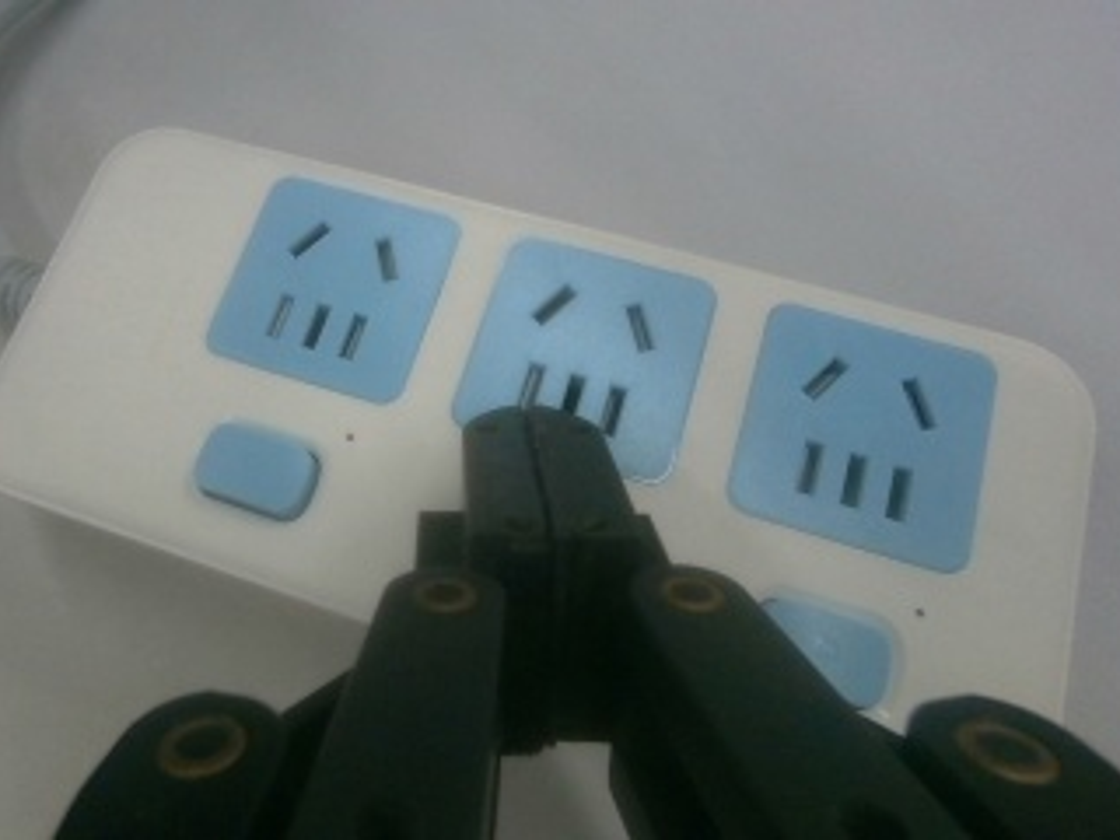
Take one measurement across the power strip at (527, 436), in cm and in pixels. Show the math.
True span ≈ 16.1 cm
Opposite edges: (29, 314), (1076, 572)
Apparent span = sqrt((1076 - 29)^2 + (572 - 314)^2) = 1078 px
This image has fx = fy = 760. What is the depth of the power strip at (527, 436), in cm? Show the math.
Depth = focal length * true span / apparent span = 760 * 16.1 / 1078 = 11.4 cm
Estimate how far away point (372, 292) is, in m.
0.121
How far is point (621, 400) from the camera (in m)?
0.113
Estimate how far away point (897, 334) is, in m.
0.113
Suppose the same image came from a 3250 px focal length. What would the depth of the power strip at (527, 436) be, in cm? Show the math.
Depth = focal length * true span / apparent span = 3250 * 16.1 / 1078 = 48.5 cm
